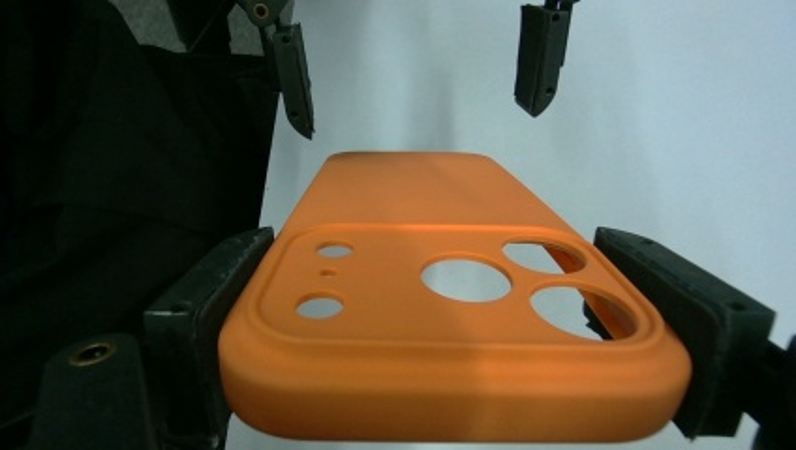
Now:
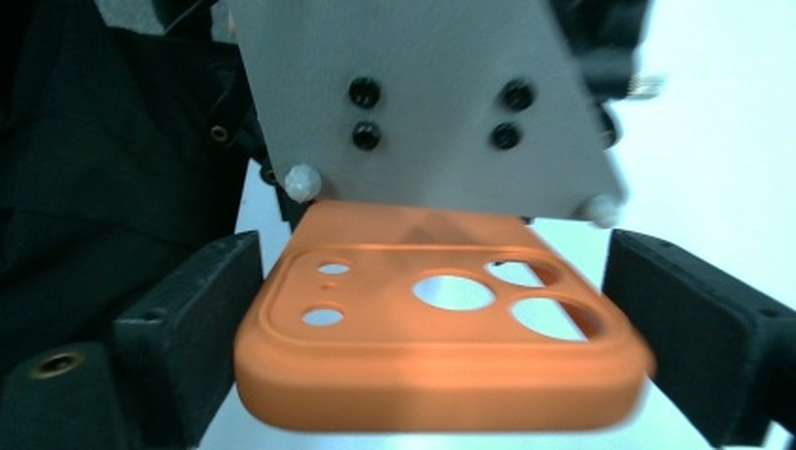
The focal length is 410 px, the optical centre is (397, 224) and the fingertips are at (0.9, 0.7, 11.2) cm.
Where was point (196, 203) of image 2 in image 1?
[222, 196]
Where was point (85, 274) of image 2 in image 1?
[125, 265]
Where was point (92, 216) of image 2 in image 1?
[131, 210]
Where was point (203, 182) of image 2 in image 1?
[229, 177]
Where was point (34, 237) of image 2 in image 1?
[81, 230]
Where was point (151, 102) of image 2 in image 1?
[179, 106]
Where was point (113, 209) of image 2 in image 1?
[149, 203]
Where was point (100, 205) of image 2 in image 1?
[137, 200]
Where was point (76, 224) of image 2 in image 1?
[116, 217]
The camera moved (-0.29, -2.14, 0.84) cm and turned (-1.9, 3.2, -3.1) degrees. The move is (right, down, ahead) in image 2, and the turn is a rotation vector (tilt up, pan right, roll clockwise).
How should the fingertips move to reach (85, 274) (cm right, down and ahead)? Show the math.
Same point in image 1: (125, 265)
Lens distortion: small
Without the rotation = (125, 265) rotated by (1.9, -3.2, 3.1) degrees = (90, 237)
Disparity in y = 237 - 274 = -37 px
Pixels from centre = 237 - 224 = 13 px
Depth = (focal length * move down - pixels from centre * move ahead) / disparity = (410 * (-2.14) - 13 * 0.84) / (-37) = (-877.4 - 10.92) / (-37) = -888.32 / (-37) = 24.0 cm
Right of the camera ~ -18.5 cm
Down from the camera ~ 3.0 cm
Offset = (right, down, depth) - fingertips = (-18.5, 3.0, 24.0) - (0.9, 0.7, 11.2) = (-19.4, 2.3, 12.8) cm
Between the fingers? no
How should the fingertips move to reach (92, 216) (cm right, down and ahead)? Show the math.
Same point in image 1: (131, 210)
Lens distortion: small
Without the rotation = (131, 210) rotated by (1.9, -3.2, 3.1) degrees = (98, 180)
Disparity in y = 180 - 216 = -36 px
Pixels from centre = 180 - 224 = -44 px
Depth = (focal length * move down - pixels from centre * move ahead) / disparity = (410 * (-2.14) - (-44) * 0.84) / (-36) = (-877.4 - (-36.96)) / (-36) = -840.44 / (-36) = 23.3 cm
Right of the camera ~ -17.5 cm
Down from the camera ~ -0.5 cm
Offset = (right, down, depth) - fingertips = (-17.5, -0.5, 23.3) - (0.9, 0.7, 11.2) = (-18.4, -1.2, 12.1) cm
Between the fingers? no
